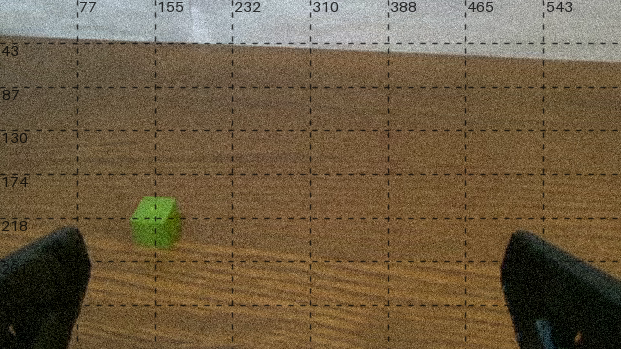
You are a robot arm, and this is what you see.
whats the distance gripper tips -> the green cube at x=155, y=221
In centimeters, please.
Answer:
23.5 cm.
